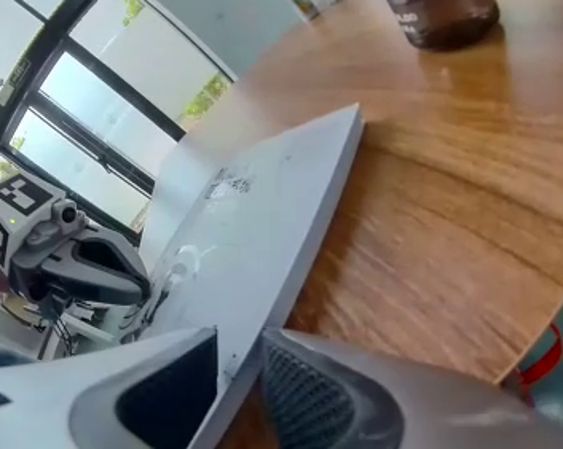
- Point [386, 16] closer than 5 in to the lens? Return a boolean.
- False
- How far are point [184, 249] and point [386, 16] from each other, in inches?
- 15.7 in
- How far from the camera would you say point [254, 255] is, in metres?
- 0.146 m
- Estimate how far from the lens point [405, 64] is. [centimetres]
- 17.8 cm
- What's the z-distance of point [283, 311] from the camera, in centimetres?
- 12.5 cm
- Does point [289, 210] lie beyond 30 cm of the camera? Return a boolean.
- False
